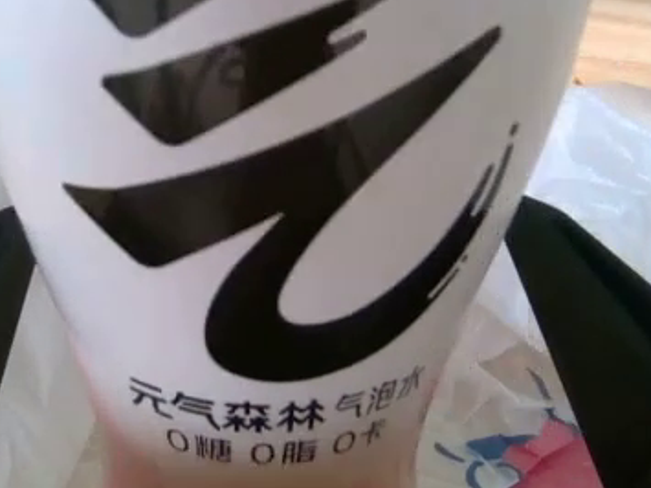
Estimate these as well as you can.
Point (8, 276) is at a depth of 4 inches.
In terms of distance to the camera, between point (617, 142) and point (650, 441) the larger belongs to point (617, 142).
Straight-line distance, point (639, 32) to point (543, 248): 11 inches.
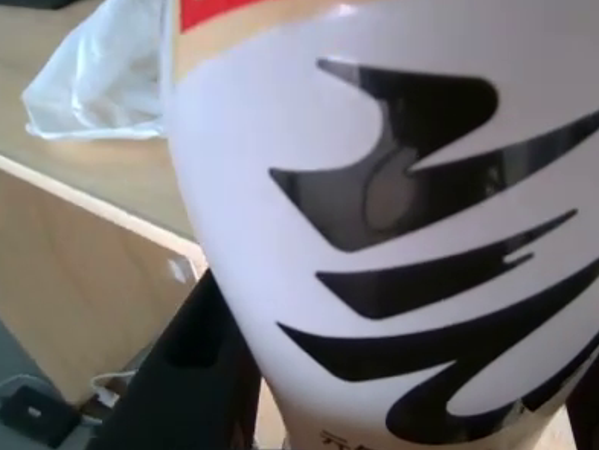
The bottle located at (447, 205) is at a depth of 2 inches.
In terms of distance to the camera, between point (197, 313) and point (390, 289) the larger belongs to point (197, 313).
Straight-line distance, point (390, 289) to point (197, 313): 2 inches.
